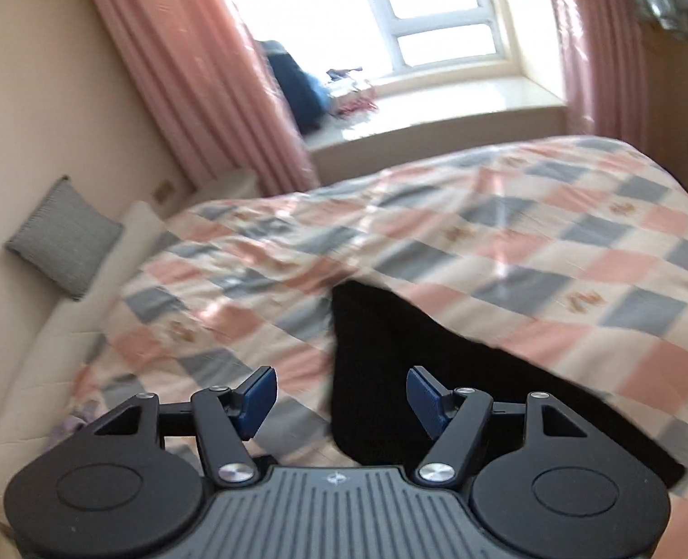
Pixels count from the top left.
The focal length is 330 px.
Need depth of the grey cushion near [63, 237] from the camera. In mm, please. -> 1027 mm.
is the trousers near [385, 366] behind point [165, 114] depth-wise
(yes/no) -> No.
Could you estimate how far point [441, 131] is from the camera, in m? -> 1.535 m.
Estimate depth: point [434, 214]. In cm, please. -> 80.9 cm.
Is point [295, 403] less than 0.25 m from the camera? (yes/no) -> No.
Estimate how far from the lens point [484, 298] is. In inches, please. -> 23.9 in.
